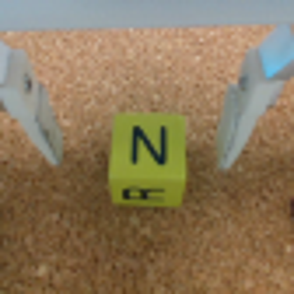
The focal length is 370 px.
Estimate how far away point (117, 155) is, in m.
0.165
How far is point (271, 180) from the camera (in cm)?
19.7
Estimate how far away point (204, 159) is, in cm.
20.2
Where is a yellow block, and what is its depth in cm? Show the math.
Pixel: (148, 166)
Edges: (110, 159), (183, 159)
Apparent size = 183 - 110 = 73 px
True size: about 3.3 cm
Depth = focal length * true size / apparent size = 370 * 3.3 / 73 = 16.7 cm
